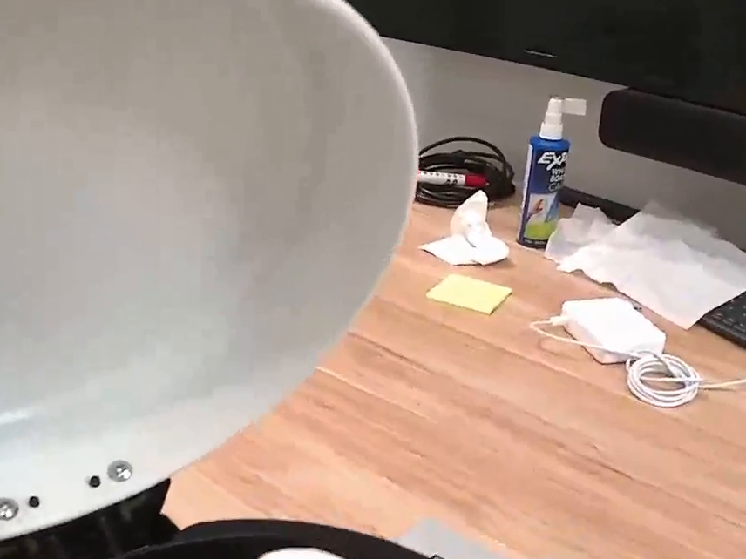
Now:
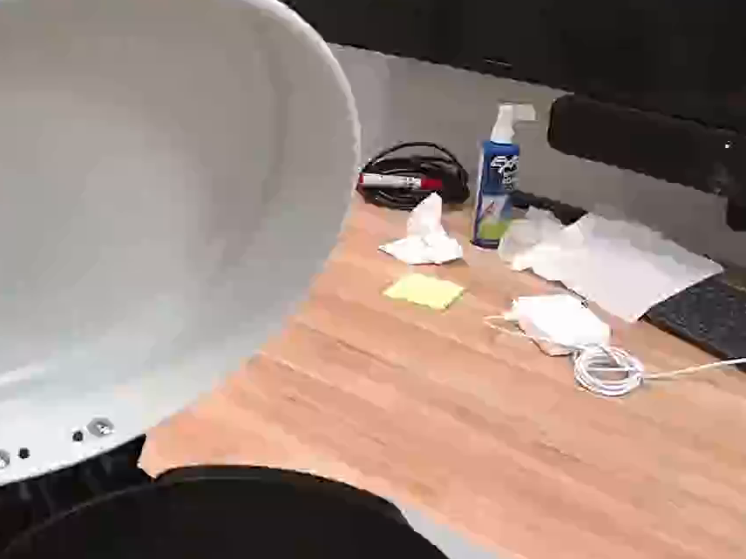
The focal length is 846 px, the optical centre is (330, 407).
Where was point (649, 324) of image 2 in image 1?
[706, 330]
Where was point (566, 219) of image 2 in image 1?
[616, 218]
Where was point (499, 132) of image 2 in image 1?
[548, 128]
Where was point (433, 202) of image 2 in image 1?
[478, 199]
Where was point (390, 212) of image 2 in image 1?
[433, 210]
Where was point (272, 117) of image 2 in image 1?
[309, 120]
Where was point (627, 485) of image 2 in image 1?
[683, 504]
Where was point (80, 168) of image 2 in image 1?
[89, 180]
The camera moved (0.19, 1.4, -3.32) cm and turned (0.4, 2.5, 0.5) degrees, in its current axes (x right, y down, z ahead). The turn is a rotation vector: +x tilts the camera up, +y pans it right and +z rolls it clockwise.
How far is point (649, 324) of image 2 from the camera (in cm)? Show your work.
In image 1: (706, 330)
Lens distortion: small
Corrected for the turn = (706, 330) rotated by (-0.4, -2.5, -0.5) degrees = (662, 334)
Disparity in x = 662 − 649 = 13 px
Pixels from centre = 662 − 330 = 332 px
Depth = (focal length × move right − pixels from centre × move ahead) / disparity = (846 × 0.19 − 332 × (-3.32)) / 13 = (160.74 − (-1102.24)) / 13 = 1262.98 / 13 = 97.2 cm
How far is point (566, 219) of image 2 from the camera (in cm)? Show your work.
In image 1: (616, 218)
Lens distortion: small
Corrected for the turn = (616, 218) rotated by (-0.4, -2.5, -0.5) degrees = (573, 224)
Disparity in x = 573 − 566 = 7 px, too small to triangulate
Estimated depth ≈ 124.3 cm
